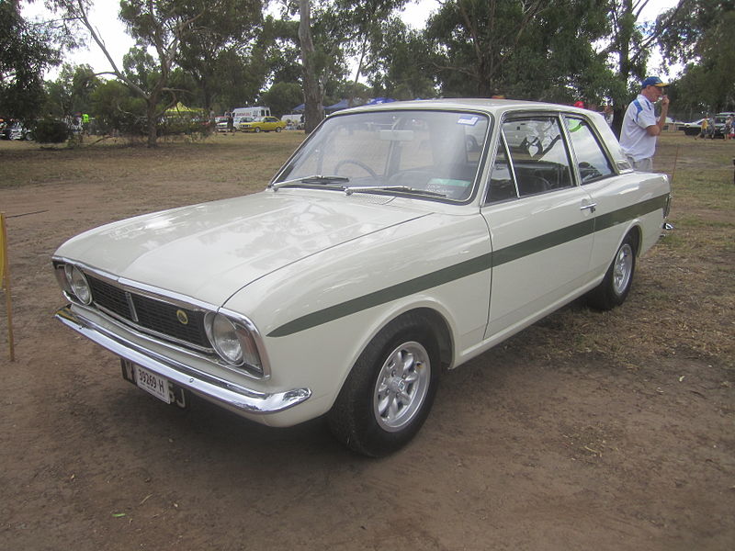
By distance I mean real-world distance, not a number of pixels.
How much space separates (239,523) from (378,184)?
2032 mm

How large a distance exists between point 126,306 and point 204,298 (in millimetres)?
670

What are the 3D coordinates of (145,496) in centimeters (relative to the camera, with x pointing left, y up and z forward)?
(100, -100, 262)

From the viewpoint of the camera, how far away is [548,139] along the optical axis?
13.0 feet

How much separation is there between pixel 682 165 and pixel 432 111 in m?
16.5

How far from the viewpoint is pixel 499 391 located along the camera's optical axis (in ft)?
11.8

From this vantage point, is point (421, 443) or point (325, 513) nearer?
point (325, 513)

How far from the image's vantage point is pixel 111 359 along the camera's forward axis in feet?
13.2

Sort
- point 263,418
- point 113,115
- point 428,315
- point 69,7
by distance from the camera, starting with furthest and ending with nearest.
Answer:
point 113,115 → point 69,7 → point 428,315 → point 263,418

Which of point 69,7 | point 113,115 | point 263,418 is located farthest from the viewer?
point 113,115

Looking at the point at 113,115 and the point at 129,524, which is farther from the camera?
the point at 113,115

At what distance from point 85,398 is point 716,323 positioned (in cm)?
458

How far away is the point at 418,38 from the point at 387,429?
21254mm

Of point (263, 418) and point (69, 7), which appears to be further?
point (69, 7)

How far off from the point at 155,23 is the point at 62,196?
17850 millimetres

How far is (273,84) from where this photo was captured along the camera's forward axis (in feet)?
260

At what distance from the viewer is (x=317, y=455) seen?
9.64ft

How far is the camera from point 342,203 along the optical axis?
3340mm

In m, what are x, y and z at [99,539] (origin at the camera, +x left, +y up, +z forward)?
(1.09, -1.07, 2.36)

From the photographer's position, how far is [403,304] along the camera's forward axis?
105 inches

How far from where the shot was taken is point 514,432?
3129 mm

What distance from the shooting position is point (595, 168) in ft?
14.4

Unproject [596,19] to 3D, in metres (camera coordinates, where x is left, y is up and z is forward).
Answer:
(-7.35, 8.21, 18.62)
